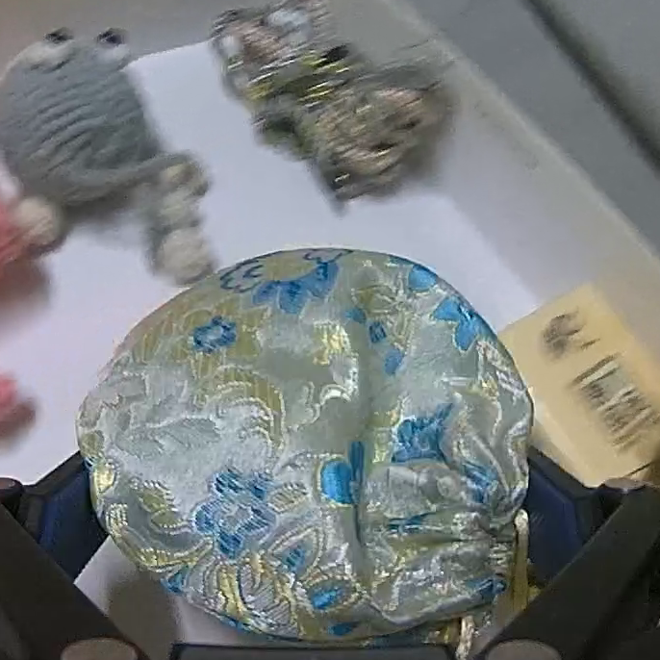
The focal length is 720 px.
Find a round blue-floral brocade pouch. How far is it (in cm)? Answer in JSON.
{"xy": [307, 445], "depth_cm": 11.7}
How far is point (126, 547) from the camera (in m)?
0.116
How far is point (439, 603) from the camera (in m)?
0.104
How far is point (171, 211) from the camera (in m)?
0.222
